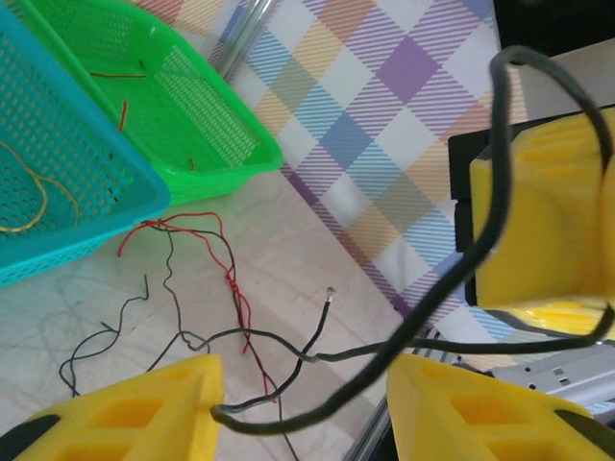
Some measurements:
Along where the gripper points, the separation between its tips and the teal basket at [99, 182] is 11 inches.
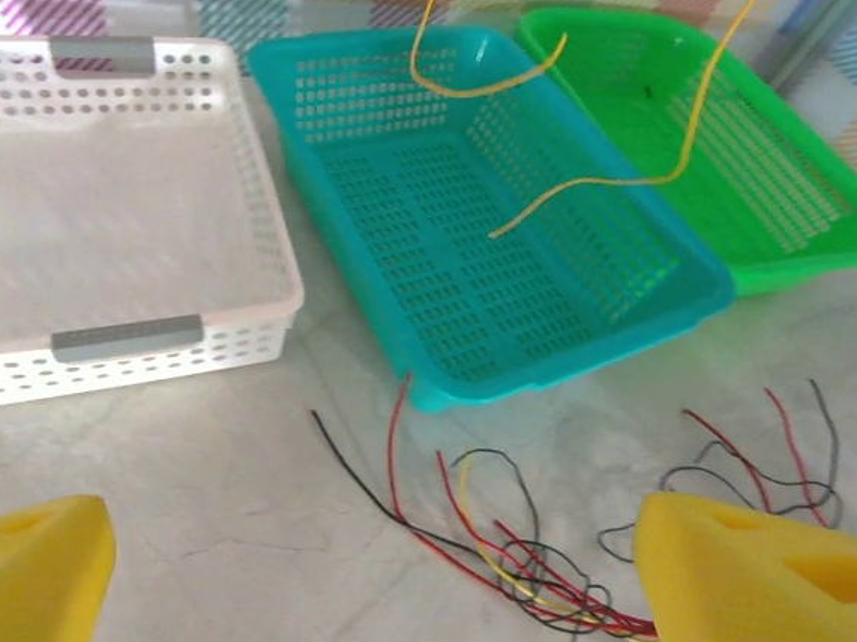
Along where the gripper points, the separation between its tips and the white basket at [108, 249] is 14 inches.
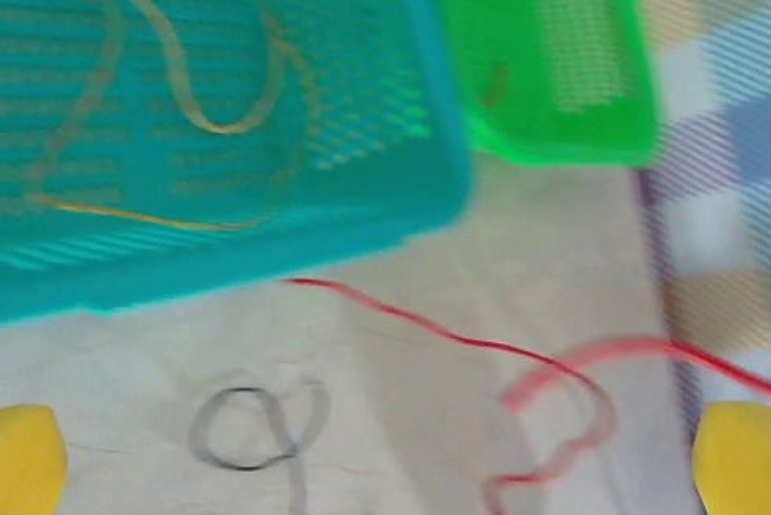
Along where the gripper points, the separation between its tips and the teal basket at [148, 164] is 9 inches.
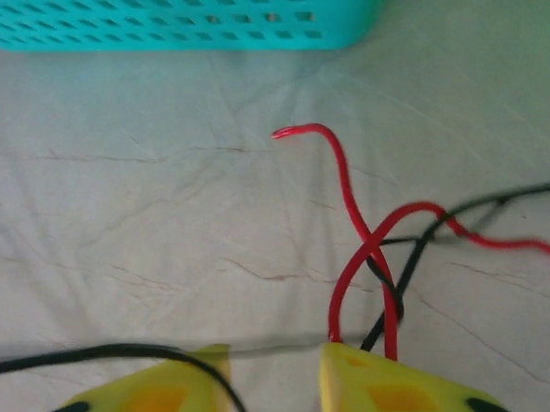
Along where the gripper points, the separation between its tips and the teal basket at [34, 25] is 4 inches.
